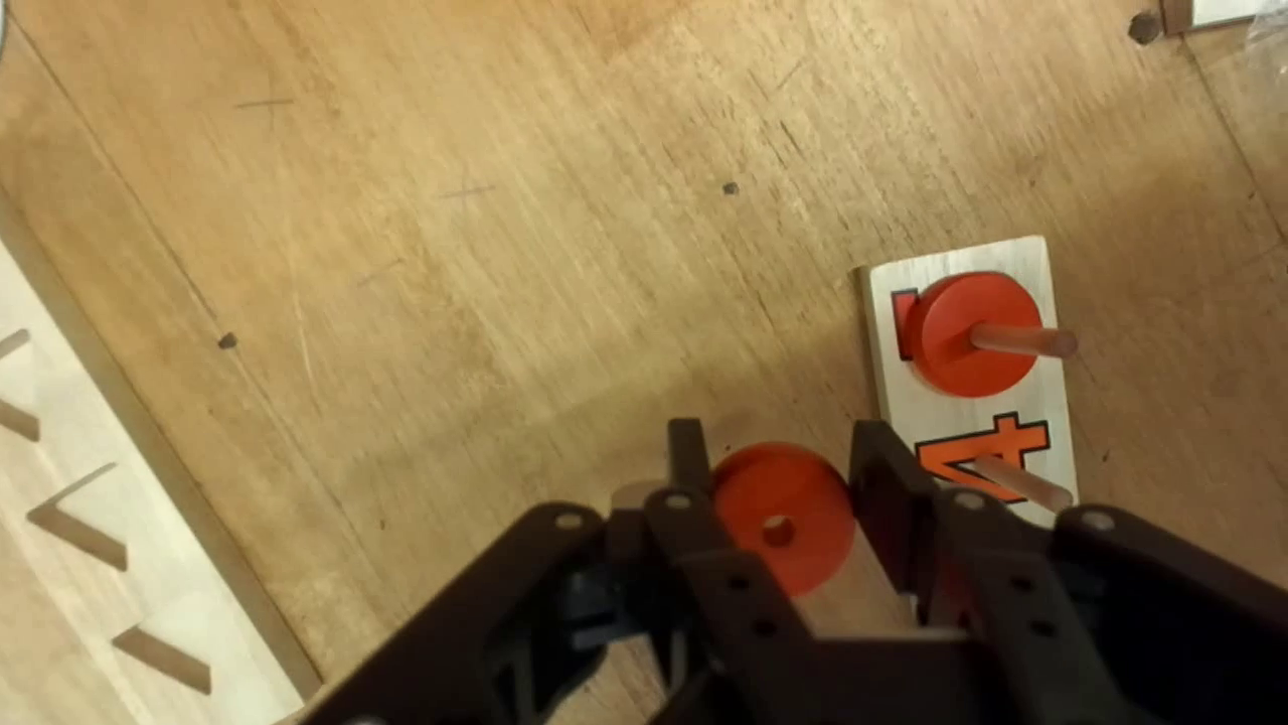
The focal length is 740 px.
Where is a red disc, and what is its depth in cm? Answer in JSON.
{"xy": [972, 298], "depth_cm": 21.5}
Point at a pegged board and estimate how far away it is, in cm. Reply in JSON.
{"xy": [1008, 424], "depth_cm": 23.6}
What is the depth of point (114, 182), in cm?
23.5
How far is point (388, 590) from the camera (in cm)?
24.8
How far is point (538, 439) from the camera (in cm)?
24.2
